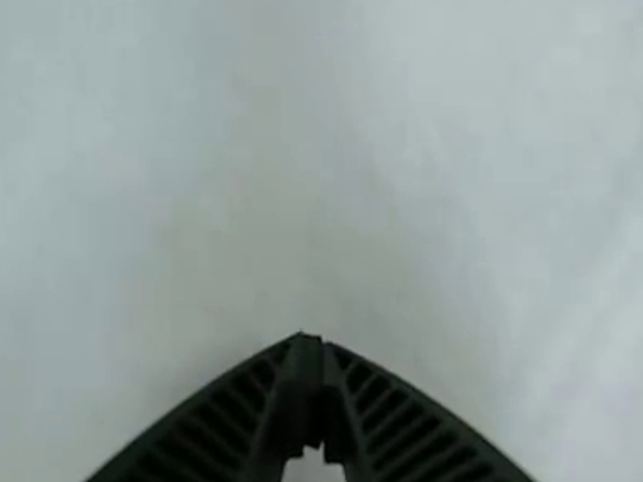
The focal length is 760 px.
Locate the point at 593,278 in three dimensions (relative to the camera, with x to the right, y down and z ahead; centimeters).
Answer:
(4.8, 0.7, 13.2)

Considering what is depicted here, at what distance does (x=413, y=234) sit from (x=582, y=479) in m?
0.053

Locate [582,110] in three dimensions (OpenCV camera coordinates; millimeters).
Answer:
(47, -23, 136)

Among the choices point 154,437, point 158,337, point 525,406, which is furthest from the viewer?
point 158,337

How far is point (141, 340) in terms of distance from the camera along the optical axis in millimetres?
165

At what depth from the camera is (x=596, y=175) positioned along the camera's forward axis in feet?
0.438

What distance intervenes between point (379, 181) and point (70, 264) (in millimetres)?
74

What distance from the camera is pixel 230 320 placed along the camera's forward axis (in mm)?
158

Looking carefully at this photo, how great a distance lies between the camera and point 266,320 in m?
0.155

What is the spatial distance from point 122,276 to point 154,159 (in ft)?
0.086

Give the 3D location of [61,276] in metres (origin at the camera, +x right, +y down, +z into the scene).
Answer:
(-0.058, 0.008, 0.175)

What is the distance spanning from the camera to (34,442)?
0.172 meters

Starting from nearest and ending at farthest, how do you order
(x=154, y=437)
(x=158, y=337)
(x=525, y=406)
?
(x=154, y=437) < (x=525, y=406) < (x=158, y=337)

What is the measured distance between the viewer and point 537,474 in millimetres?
132

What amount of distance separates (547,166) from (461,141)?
0.055 feet

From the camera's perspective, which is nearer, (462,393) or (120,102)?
(462,393)

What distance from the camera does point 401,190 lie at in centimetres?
14.7

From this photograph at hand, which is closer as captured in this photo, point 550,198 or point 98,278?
point 550,198

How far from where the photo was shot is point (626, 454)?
12.6 cm

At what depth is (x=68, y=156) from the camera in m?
0.178

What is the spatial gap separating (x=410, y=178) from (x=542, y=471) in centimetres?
5.8

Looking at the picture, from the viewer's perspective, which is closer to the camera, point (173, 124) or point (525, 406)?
point (525, 406)

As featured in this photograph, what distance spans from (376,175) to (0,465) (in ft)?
0.351
